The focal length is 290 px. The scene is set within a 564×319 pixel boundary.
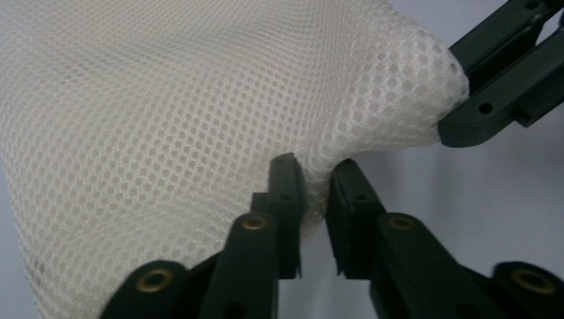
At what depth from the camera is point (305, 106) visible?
0.115 metres

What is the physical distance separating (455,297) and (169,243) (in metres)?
0.077

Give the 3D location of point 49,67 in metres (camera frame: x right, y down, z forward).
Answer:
(-0.103, -0.041, 0.127)

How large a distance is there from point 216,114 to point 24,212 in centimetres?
7.2

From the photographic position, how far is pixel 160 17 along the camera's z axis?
165 mm

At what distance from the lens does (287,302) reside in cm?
13.7

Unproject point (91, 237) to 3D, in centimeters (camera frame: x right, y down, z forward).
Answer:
(-6.0, 2.4, 9.0)

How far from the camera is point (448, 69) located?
0.079 metres

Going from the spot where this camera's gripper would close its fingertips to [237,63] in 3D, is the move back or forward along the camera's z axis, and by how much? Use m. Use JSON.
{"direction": "forward", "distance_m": 0.028}

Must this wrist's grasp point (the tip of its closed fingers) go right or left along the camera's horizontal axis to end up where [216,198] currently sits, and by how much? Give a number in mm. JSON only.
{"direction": "left", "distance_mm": 32}

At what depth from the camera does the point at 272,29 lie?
0.161 m

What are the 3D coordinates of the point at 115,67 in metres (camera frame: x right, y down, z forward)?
(-0.079, -0.044, 0.136)

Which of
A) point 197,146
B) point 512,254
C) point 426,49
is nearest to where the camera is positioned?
point 426,49

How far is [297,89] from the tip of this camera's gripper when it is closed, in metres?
0.039

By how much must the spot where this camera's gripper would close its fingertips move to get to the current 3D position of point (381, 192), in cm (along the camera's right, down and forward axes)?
(4.9, 1.2, 5.7)

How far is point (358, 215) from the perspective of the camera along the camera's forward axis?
73 millimetres

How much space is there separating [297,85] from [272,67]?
0.070ft

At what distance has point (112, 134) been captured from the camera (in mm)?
107

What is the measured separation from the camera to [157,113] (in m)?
0.116

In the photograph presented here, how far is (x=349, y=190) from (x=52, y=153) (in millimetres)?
101

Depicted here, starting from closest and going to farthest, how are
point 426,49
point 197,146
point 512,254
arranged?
point 426,49 → point 197,146 → point 512,254

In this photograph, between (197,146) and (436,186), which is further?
(436,186)

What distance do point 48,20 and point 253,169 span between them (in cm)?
14.4

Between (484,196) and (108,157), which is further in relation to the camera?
(484,196)

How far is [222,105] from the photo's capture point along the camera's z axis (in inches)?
4.78

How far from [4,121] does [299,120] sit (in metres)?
0.111

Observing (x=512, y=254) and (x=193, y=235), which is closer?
(x=193, y=235)
